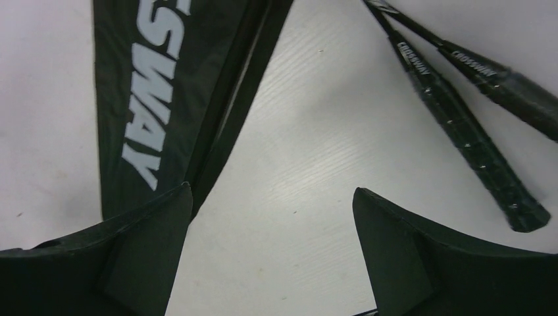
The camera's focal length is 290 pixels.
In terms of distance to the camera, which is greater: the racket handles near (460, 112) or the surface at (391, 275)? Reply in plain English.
It's the racket handles near (460, 112).

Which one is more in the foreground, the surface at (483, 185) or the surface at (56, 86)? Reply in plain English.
Pretty sure it's the surface at (483, 185).

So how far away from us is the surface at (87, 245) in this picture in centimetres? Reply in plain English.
7.1 centimetres from the camera.

